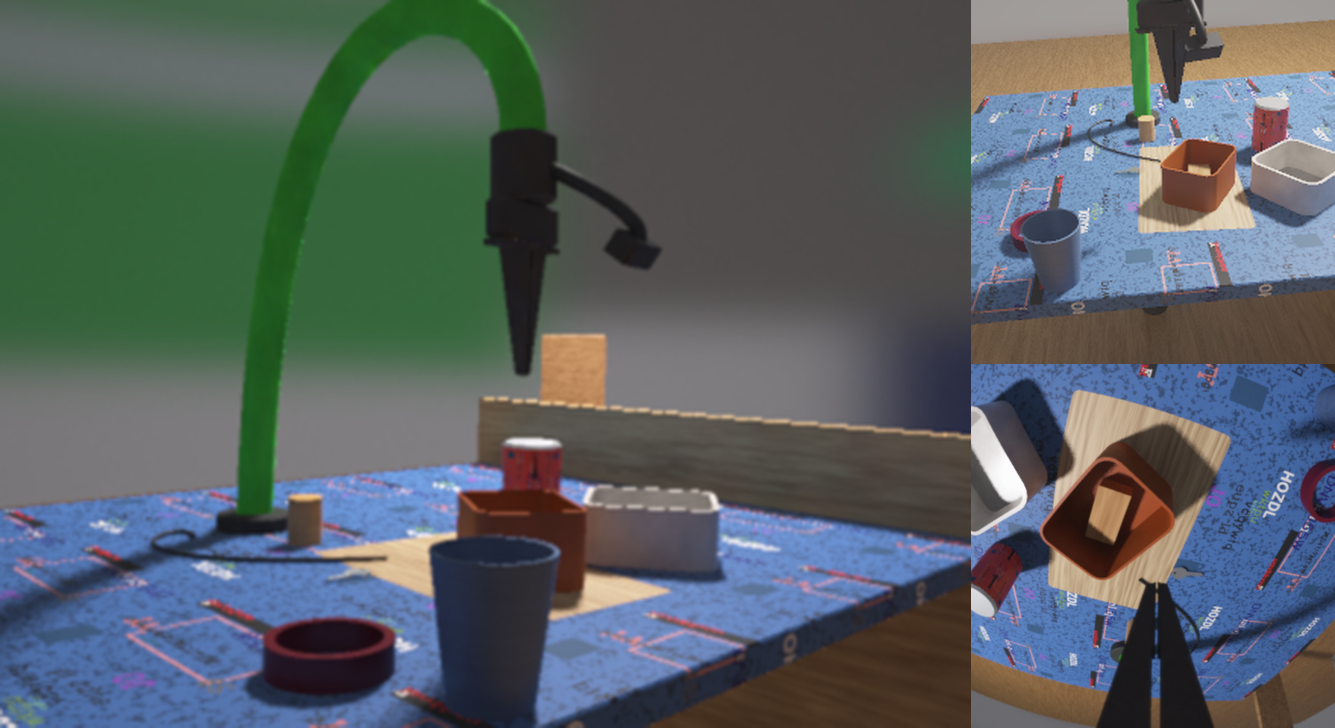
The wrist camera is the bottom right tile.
The can at <990, 579> — depth (mm)? No need to be exact. Spell it out. Answer: three hundred twelve millimetres
So how far away from us is the key at <1183, 573> in this picture (mm)? No need to be exact. Spell it out. Answer: three hundred ninety-three millimetres
distance from camera to the bin at <1135, 522> (mm)? No need to be exact. Spell it out. Answer: three hundred forty-three millimetres
The spot at <1082, 540> is how far from the camera (mm)? No need to be exact. Spell it out. Answer: three hundred thirty millimetres
The block at <1108, 511> — depth (mm)? No need to be exact. Spell it out. Answer: three hundred three millimetres
Judging from the image, how far is the can at <990, 579> from the block at <1108, 511> (mm)? No need to be exact. Spell it out. Answer: two hundred eight millimetres
